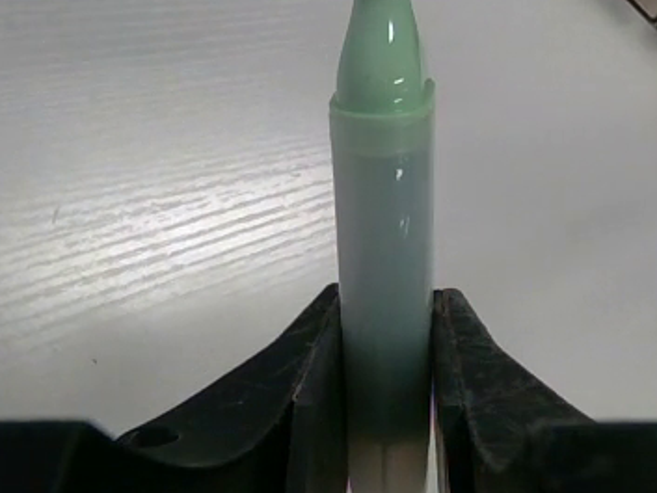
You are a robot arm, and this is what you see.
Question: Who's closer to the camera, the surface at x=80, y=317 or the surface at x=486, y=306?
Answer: surface at x=80, y=317

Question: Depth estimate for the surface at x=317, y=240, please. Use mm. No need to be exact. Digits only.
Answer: 270

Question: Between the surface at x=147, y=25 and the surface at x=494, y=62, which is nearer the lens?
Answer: surface at x=147, y=25

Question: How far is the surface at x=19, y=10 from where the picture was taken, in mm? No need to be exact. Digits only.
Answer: 258

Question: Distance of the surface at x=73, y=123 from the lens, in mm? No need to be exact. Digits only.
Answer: 252

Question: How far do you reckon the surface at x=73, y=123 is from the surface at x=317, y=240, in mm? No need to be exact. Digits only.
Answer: 91

